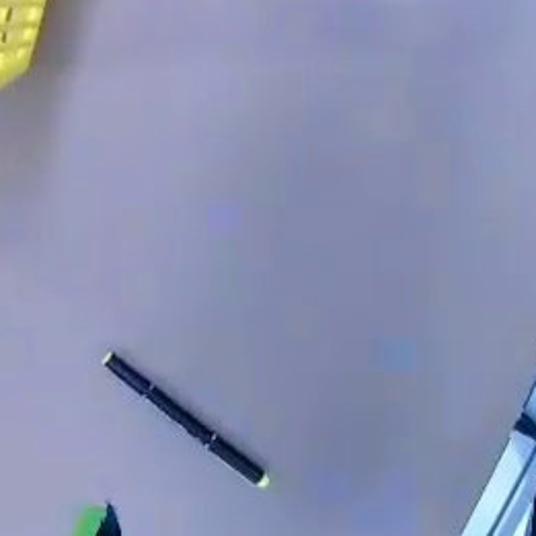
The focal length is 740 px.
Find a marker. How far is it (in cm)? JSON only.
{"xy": [113, 364], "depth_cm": 45.4}
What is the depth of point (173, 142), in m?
0.416
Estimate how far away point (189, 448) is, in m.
0.477
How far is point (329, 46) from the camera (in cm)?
39.6
